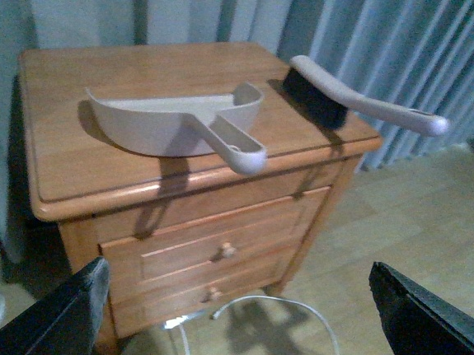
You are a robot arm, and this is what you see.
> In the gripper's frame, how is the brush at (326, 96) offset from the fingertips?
right: 0.163 m, down: 0.036 m and forward: 0.410 m
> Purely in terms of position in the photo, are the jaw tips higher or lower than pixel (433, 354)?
higher
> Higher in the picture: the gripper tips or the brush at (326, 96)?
the brush at (326, 96)
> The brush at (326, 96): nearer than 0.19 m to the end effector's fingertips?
nope
